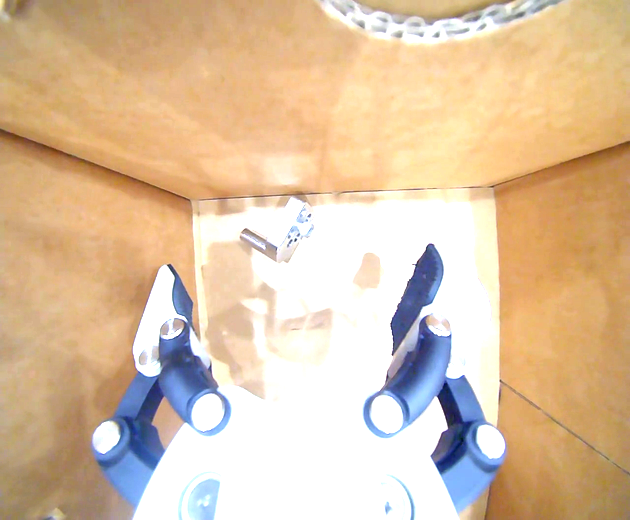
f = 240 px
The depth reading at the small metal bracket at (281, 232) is 14 cm.
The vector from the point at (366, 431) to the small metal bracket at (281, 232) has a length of 11 cm.
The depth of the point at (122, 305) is 10 cm.
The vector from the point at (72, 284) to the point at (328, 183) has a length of 12 cm.
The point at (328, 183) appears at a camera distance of 14 cm.
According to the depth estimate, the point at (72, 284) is 8 cm from the camera.
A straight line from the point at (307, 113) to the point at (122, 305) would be 11 cm long.
